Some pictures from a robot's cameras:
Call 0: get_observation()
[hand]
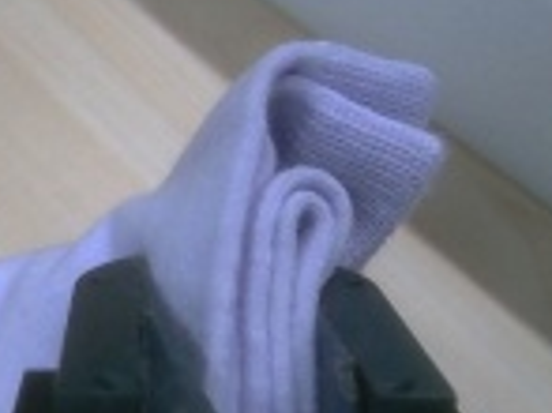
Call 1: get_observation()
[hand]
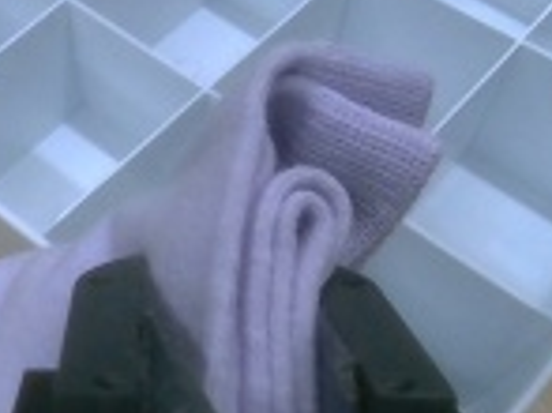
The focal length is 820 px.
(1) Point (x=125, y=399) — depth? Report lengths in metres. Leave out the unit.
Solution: 0.066
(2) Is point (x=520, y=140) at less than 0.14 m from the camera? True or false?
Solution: False.
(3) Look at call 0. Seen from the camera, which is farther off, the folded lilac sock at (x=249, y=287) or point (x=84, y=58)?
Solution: point (x=84, y=58)
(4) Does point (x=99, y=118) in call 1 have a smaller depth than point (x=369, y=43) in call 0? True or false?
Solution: False.
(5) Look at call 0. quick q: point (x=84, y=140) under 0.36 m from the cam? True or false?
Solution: True.
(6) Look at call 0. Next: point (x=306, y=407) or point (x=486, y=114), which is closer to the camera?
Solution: point (x=306, y=407)
